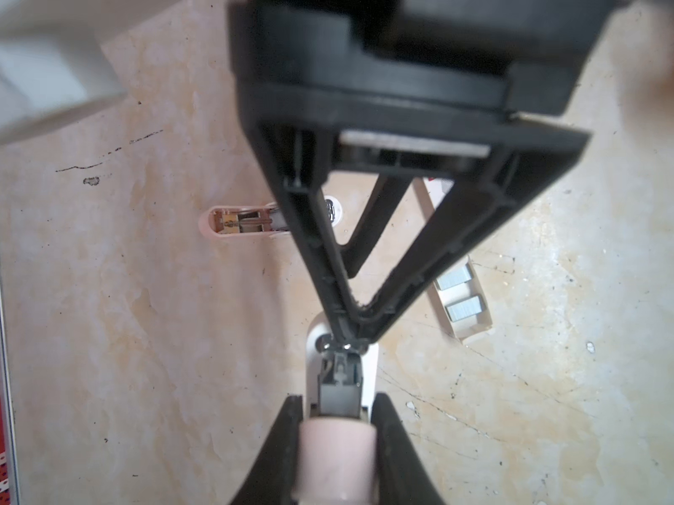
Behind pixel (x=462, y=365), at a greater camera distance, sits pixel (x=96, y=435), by 7.7 centimeters.
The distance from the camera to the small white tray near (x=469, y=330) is 22.8 centimeters.
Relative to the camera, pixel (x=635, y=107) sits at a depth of 21.0 centimeters.
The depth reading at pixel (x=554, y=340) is 22.2 centimeters.
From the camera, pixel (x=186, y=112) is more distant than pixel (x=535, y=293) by 6.1 centimeters.
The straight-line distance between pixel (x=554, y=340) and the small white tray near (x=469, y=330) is 6.4 centimeters.
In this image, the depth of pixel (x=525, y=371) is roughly 22.7 centimeters.
